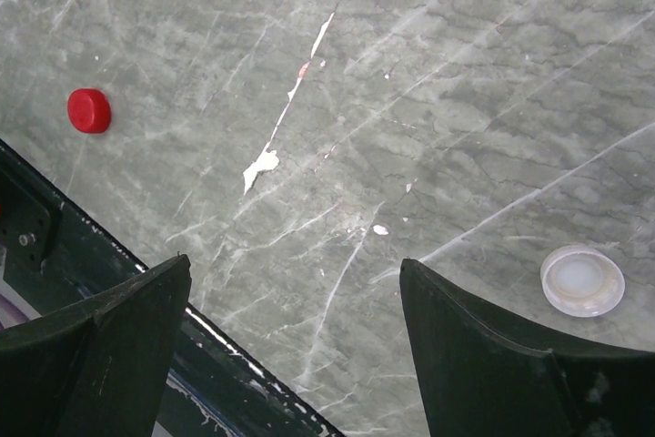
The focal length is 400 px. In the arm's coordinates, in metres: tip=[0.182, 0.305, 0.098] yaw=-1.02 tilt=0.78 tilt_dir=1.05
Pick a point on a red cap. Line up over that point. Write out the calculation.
Red cap: pixel (87, 102)
Spot straight below the gripper: (364, 221)
Offset right in the picture ≈ -0.199 m
Offset up in the picture ≈ 0.072 m
Picture right, in the arm's axes = (cos(yaw), sin(yaw)) = (cos(-1.02), sin(-1.02)) = (0.523, -0.852)
Picture up, in the arm's axes = (-sin(yaw), cos(yaw)) = (0.852, 0.523)
Move = offset right · picture right + offset up · picture up = -0.199 · (0.523, -0.852) + 0.072 · (0.852, 0.523) = (-0.043, 0.207) m
New position = tip + move = (0.182, 0.305) + (-0.043, 0.207) = (0.139, 0.512) m
Distance to move = √((-0.043)² + 0.207²) = 0.211 m
Already lined up (within 0.02 m)? 0.211 ≥ 0.02, so no
